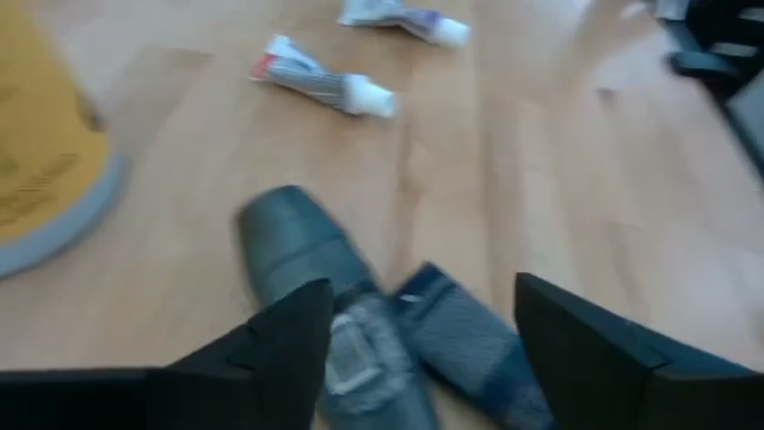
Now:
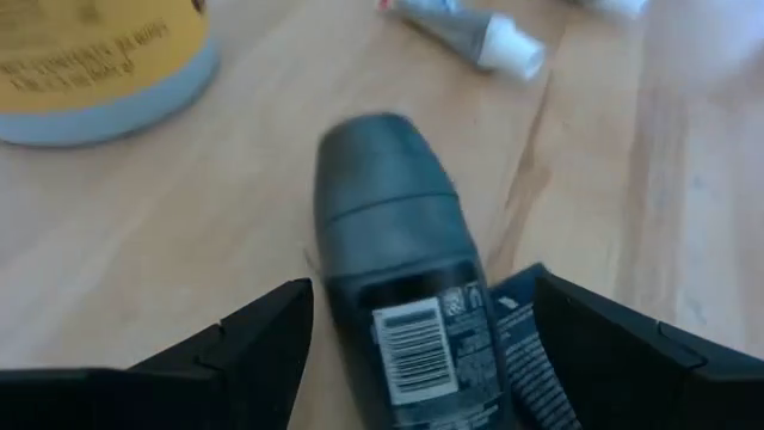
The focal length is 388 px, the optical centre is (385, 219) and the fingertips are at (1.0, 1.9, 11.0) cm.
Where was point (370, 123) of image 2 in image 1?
[271, 197]
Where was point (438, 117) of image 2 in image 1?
[324, 165]
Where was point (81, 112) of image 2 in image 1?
[12, 245]
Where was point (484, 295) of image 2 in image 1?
[385, 299]
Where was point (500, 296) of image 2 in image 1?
[402, 295]
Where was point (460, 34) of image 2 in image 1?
[326, 92]
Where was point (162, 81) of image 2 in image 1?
[81, 199]
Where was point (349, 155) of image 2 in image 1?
[260, 225]
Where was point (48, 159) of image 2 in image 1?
out of view
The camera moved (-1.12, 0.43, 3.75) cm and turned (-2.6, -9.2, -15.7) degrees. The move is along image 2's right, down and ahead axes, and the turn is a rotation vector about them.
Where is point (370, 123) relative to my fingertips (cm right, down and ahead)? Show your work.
Same point in image 1: (271, 197)
Lens distortion: small
Without the rotation = (271, 197) rotated by (2.6, 9.2, 15.7) degrees = (347, 159)
Shift in y = 159 − 123 = 36 px
Pixels from centre = 159 − 219 = -60 px
Depth = (focal length × move down − pixels from centre × move ahead) / shift = (388 × 0.43 − (-60) × 3.75) / 36 = (166.84 − (-225)) / 36 = 391.84 / 36 = 10.9 cm
Right of the camera = (x − centre x) × depth / focal length = (370 − 385) × 10.9 / 388 = -0.4 cm
Down from the camera = (y − centre y) × depth / focal length = (123 − 219) × 10.9 / 388 = -2.7 cm
Offset = (right, down, depth) − fingertips = (-0.4, -2.7, 10.9) − (1.0, 1.9, 11.0) = (-1.4, -4.6, -0.1) cm
Between the fingers? no
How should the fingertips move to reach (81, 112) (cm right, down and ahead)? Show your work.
Same point in image 1: (12, 245)
Lens distortion: small
Without the rotation = (12, 245) rotated by (2.6, 9.2, 15.7) degrees = (123, 144)
Shift in x = 123 − 81 = 42 px
Pixels from centre = 123 − 385 = -262 px
Depth = (focal length × move right − pixels from centre × move ahead) / shift = (388 × (-1.12) − (-262) × 3.75) / 42 = (-434.56 − (-982.5)) / 42 = 547.94 / 42 = 13.0 cm
Right of the camera = (x − centre x) × depth / focal length = (81 − 385) × 13.0 / 388 = -10.2 cm
Down from the camera = (y − centre y) × depth / focal length = (112 − 219) × 13.0 / 388 = -3.6 cm
Offset = (right, down, depth) − fingertips = (-10.2, -3.6, 13.0) − (1.0, 1.9, 11.0) = (-11.2, -5.5, 2.0) cm
Between the fingers? no
